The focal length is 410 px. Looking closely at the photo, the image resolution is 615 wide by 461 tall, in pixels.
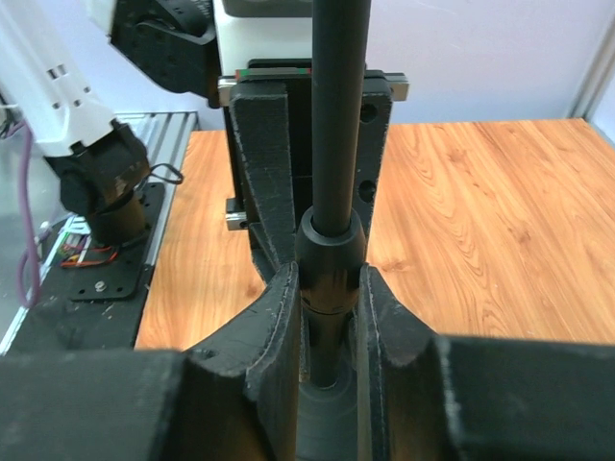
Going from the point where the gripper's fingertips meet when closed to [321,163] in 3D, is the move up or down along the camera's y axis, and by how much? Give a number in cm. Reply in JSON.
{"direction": "up", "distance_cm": 3.4}

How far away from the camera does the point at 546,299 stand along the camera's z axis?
44.9 centimetres

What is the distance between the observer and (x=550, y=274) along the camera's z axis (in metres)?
0.474

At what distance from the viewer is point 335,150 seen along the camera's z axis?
10.2cm

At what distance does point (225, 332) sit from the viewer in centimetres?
8.9

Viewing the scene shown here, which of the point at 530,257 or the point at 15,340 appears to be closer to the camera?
the point at 15,340

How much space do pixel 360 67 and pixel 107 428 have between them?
0.265 feet

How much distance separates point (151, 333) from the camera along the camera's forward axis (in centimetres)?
43.4

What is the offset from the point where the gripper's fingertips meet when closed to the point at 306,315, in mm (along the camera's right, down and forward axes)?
(-2, 14, 4)

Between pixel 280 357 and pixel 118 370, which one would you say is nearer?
pixel 118 370

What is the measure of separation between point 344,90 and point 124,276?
44.8 cm

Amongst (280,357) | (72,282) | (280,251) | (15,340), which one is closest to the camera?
(280,357)

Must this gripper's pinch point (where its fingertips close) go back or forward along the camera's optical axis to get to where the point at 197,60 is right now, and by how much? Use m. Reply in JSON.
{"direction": "forward", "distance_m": 0.096}

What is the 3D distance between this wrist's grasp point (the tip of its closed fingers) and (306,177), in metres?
0.052

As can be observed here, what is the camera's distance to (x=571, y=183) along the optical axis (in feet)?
1.950

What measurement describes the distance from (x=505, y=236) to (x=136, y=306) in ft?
1.484

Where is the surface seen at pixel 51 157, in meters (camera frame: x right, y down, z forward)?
(-0.248, -0.072, 0.411)

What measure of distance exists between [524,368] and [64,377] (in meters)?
0.037

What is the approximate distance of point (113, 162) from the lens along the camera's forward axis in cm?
42.8

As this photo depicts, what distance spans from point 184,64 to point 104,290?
0.306 meters

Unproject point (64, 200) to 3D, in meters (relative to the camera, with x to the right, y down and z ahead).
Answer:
(-0.252, -0.032, 0.440)

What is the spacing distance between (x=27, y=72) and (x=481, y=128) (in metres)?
0.646

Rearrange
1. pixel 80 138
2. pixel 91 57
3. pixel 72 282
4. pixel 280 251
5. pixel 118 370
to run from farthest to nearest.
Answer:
pixel 91 57, pixel 72 282, pixel 80 138, pixel 280 251, pixel 118 370

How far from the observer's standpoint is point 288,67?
0.167 metres

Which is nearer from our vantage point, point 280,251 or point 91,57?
point 280,251

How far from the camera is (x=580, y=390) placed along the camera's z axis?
31 mm

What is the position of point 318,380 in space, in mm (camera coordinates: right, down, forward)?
(5, 65, 178)
